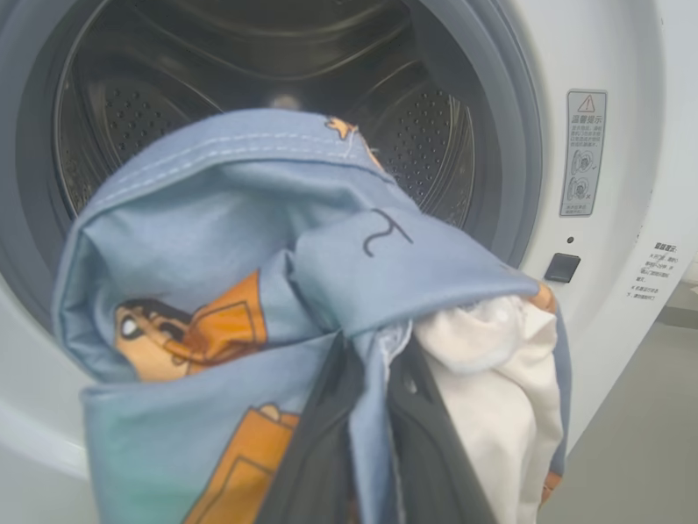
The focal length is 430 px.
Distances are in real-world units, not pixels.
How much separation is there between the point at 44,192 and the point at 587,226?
1.101 feet

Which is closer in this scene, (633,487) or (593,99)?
(593,99)

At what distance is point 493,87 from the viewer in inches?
8.65

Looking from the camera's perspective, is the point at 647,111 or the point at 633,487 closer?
the point at 647,111

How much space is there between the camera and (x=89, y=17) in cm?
20.8

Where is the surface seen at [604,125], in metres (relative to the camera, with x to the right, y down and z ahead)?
(0.153, -0.082, 0.240)

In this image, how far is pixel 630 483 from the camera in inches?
26.52

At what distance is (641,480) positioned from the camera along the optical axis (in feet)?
2.243

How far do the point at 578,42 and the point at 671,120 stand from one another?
73 mm

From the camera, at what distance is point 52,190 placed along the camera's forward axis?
26.3 centimetres

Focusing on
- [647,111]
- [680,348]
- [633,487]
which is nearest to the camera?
[647,111]

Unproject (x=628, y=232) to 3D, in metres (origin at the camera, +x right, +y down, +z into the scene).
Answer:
(0.186, -0.020, 0.266)

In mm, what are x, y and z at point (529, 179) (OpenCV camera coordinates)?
(111, -50, 252)

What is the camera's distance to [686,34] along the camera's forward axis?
0.667 ft

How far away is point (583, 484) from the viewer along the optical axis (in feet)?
2.161

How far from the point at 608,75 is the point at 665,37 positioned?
31mm

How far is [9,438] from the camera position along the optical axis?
289 millimetres

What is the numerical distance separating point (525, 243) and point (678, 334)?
4.073 feet

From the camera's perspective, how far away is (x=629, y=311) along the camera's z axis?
0.296 meters

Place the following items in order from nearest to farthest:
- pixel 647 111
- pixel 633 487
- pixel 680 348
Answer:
pixel 647 111 < pixel 633 487 < pixel 680 348

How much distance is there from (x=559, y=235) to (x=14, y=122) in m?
0.313

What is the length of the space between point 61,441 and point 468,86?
35.5cm

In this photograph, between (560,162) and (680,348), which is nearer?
(560,162)
